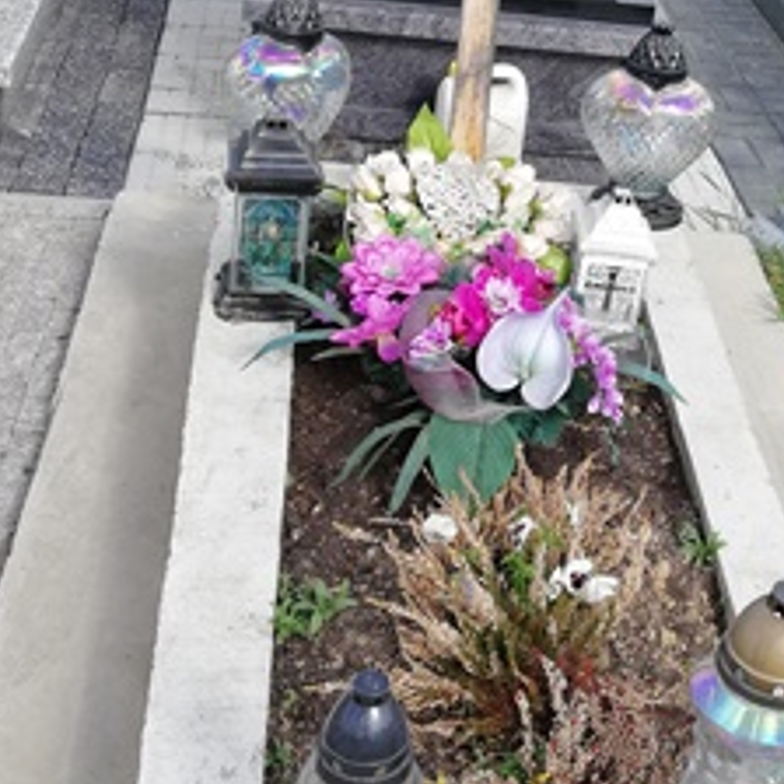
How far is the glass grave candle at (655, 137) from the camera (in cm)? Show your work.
Endpoints: (655, 20), (655, 230)
True span ≈ 35.7 cm
Apparent span = 230 - 20 = 210 px
Focal length ≈ 1890 px
Distance = focal length · true span / apparent span = 1890 · 35.7 / 210 = 321.3 cm
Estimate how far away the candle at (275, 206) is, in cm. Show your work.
Endpoints: (278, 118), (264, 317)
True span ≈ 28.7 cm
Apparent span = √((278 - 264)² + (317 - 118)²) = 199 px
Distance = focal length · true span / apparent span = 1890 · 28.7 / 199 = 272.6 cm
